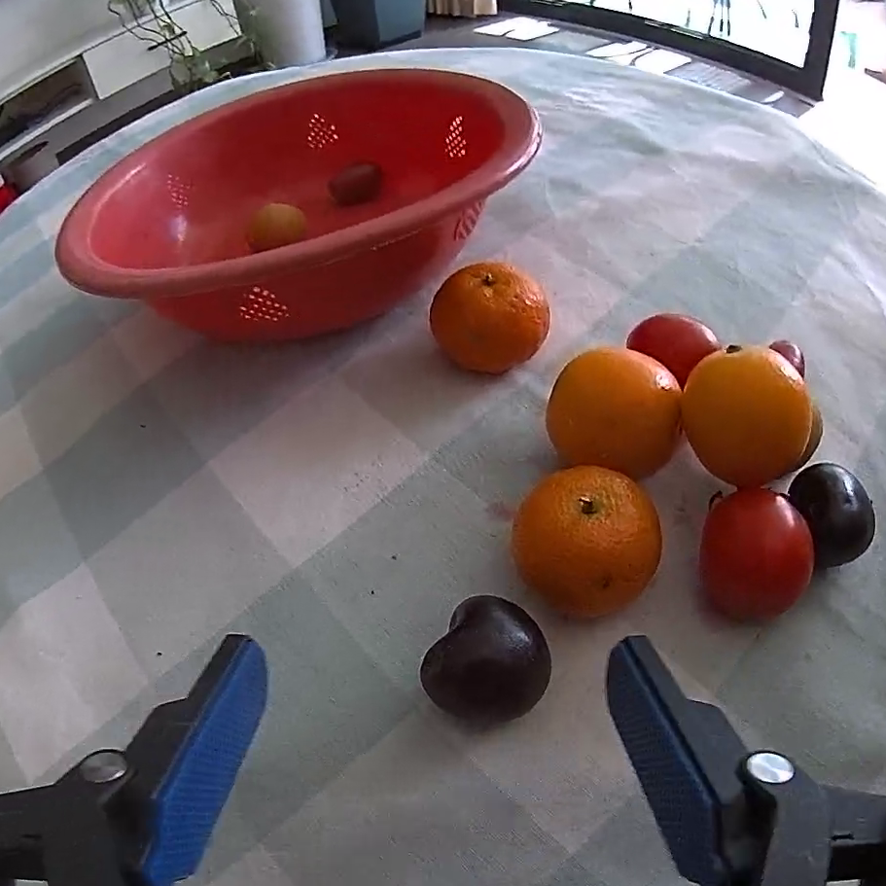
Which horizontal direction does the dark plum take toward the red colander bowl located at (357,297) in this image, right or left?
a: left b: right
a: left
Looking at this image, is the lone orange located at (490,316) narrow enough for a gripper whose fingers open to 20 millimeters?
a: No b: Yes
a: No
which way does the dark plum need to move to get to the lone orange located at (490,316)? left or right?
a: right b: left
b: left
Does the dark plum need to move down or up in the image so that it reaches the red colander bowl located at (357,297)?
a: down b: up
b: up
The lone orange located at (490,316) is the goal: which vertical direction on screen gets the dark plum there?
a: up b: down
a: up
